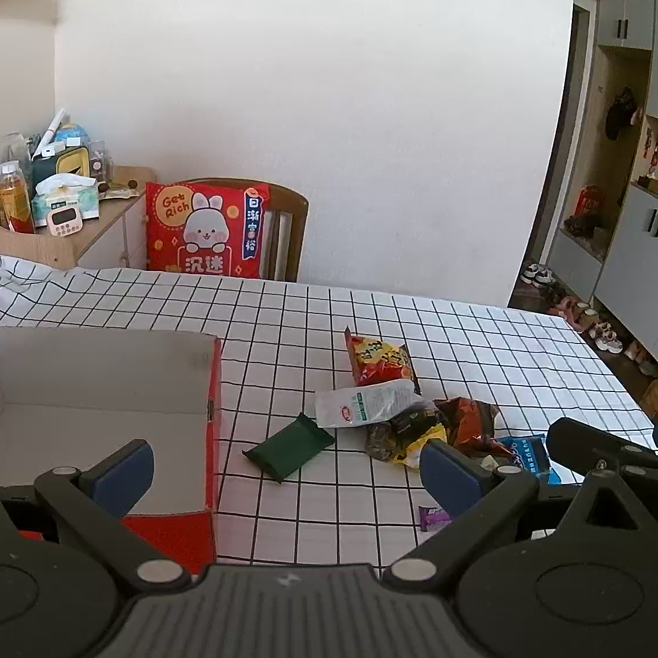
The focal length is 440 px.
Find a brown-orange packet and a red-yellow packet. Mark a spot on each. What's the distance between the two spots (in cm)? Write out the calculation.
Brown-orange packet: pixel (466, 418), depth ≈ 44.4 cm
Red-yellow packet: pixel (379, 360), depth ≈ 50.7 cm
Gap across the image ≈ 10.7 cm
Depth gap = 50.7 - 44.4 = 6.3 cm
Straight-line distance = √(gap across the image² + depth gap²) = √(10.7² + 6.3²) = 12.4 cm
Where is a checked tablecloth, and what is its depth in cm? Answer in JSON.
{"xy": [466, 331], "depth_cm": 68.9}
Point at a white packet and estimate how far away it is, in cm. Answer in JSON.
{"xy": [365, 405], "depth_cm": 46.3}
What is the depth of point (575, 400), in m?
0.56
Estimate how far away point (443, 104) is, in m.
1.11
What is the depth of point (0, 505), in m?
0.07
